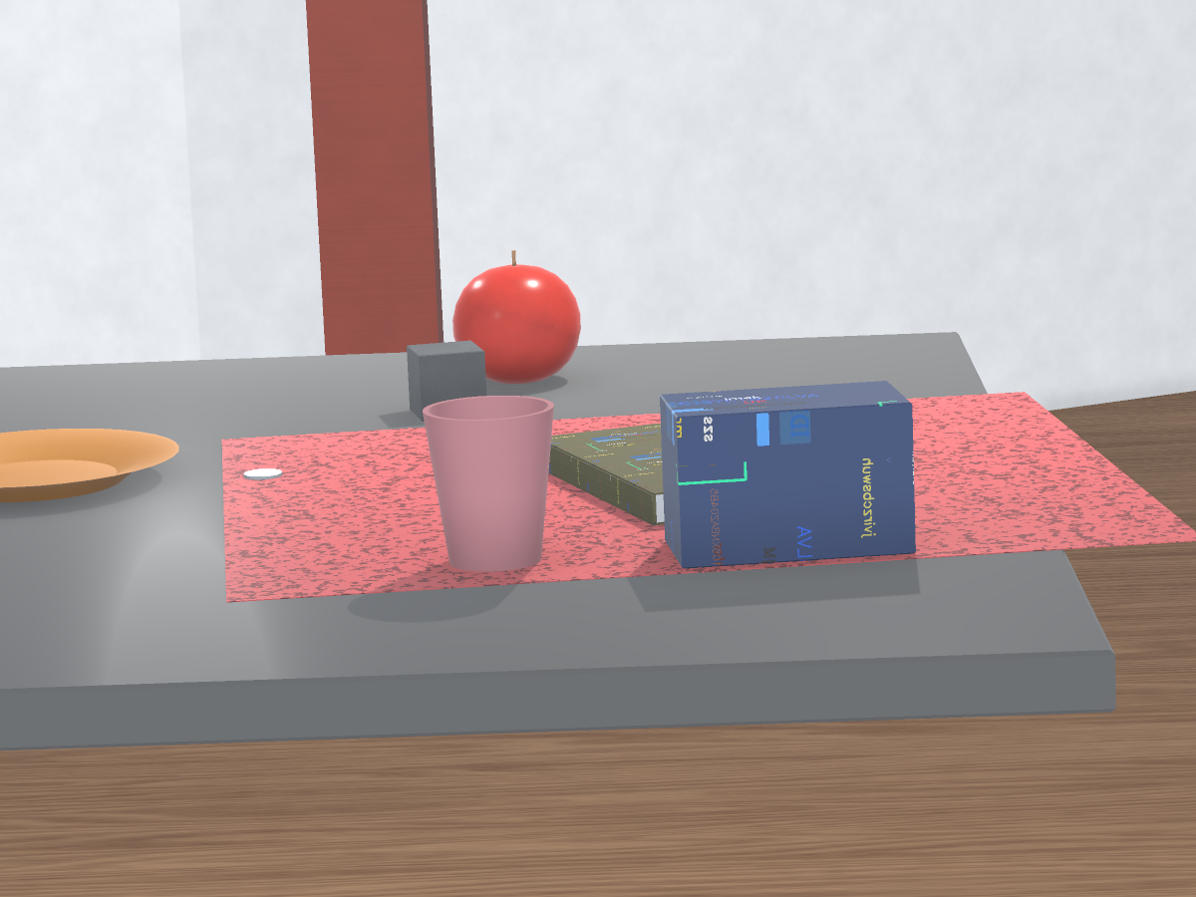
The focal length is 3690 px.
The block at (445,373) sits 2.29 m from the camera.
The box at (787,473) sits 1.87 m from the camera.
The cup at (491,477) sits 1.87 m from the camera.
